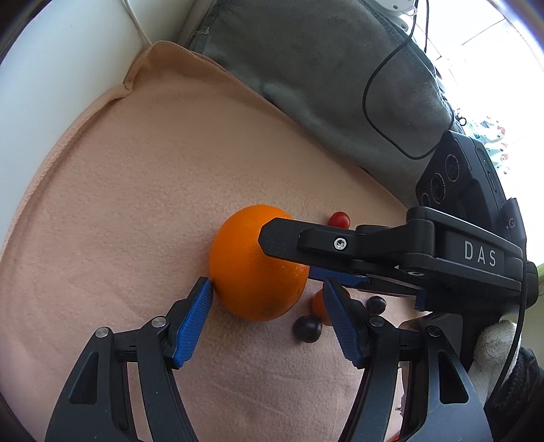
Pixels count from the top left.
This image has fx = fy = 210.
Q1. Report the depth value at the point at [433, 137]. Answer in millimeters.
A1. 211 mm

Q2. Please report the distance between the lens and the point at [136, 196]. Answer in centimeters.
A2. 12.3 cm

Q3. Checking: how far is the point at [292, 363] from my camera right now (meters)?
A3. 0.140 m

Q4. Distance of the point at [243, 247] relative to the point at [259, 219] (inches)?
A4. 0.7 in

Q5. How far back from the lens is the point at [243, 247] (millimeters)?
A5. 106 mm

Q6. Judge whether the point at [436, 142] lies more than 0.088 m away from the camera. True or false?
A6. true

